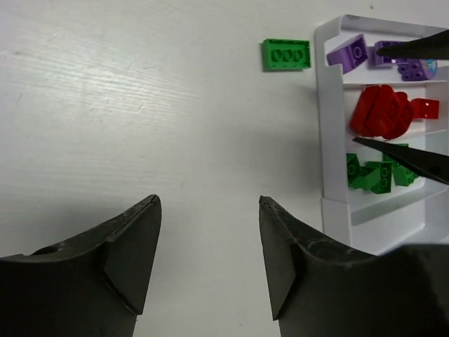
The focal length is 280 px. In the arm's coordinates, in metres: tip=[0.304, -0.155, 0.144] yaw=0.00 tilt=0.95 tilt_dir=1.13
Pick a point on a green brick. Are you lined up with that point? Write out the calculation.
Green brick: pixel (283, 54)
Spot straight below the gripper: (144, 181)
Error right in the picture ≈ 0.155 m
Error up in the picture ≈ 0.141 m
Picture right, in the arm's axes = (cos(yaw), sin(yaw)) = (cos(0.00), sin(0.00)) = (1.000, 0.000)
Picture up, in the arm's axes = (-sin(yaw), cos(yaw)) = (0.000, 1.000)
Move = error right × picture right + error up × picture up = 0.155 × (1.000, 0.000) + 0.141 × (0.000, 1.000) = (0.155, 0.141) m
Goal = tip + move = (0.304, -0.155) + (0.155, 0.141) = (0.459, -0.014) m
Distance to move = √(0.155² + 0.141²) = 0.210 m
Lined up (within 0.02 m)? 0.210 ≥ 0.02, so no
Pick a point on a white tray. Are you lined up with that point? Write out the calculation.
White tray: pixel (386, 212)
Spot straight below the gripper: (144, 181)
Error right in the picture ≈ 0.346 m
Error up in the picture ≈ -0.058 m
Picture right, in the arm's axes = (cos(yaw), sin(yaw)) = (cos(0.00), sin(0.00)) = (1.000, 0.000)
Picture up, in the arm's axes = (-sin(yaw), cos(yaw)) = (0.000, 1.000)
Move = error right × picture right + error up × picture up = 0.346 × (1.000, 0.000) + (-0.058) × (0.000, 1.000) = (0.346, -0.058) m
Goal = tip + move = (0.304, -0.155) + (0.346, -0.058) = (0.650, -0.213) m
Distance to move = √(0.346² + (-0.058)²) = 0.351 m
Lined up (within 0.02 m)? 0.351 ≥ 0.02, so no
